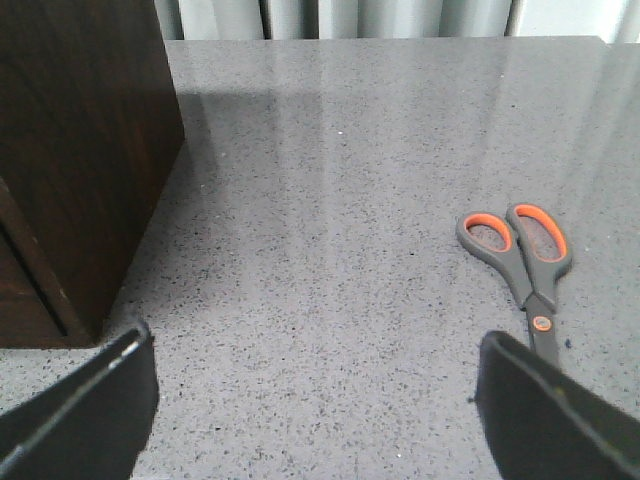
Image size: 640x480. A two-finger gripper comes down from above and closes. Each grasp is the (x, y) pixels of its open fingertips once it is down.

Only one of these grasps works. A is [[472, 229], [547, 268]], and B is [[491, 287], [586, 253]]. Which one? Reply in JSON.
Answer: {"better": "B", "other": "too_narrow"}

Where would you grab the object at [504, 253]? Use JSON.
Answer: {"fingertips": [[479, 271], [583, 256]]}

